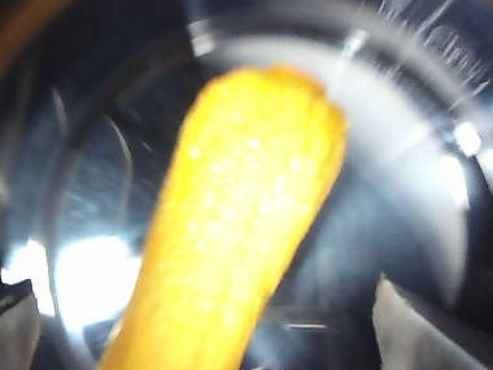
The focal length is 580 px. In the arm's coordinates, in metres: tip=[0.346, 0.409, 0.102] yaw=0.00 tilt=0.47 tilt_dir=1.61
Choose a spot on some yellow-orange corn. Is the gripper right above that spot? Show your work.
Yellow-orange corn: at (258, 155)
Going straight down, the gripper lands at: (207, 293)
Error right in the image ≈ 0.011 m
Error up in the image ≈ 0.031 m
Image right, in the arm's axes = (cos(yaw), sin(yaw)) = (cos(0.00), sin(0.00)) = (1.000, 0.000)
Image up, in the arm's axes = (-sin(yaw), cos(yaw)) = (0.000, 1.000)
Move = error right * image right + error up * image up = 0.011 * (1.000, 0.000) + 0.031 * (0.000, 1.000) = (0.011, 0.031) m
Goal = tip + move = (0.346, 0.409) + (0.011, 0.031) = (0.357, 0.440) m
Length of the move = sqrt(0.011^2 + 0.031^2) = 0.033 m
Lined up (within 0.02 m)? 0.033 >= 0.02, so no
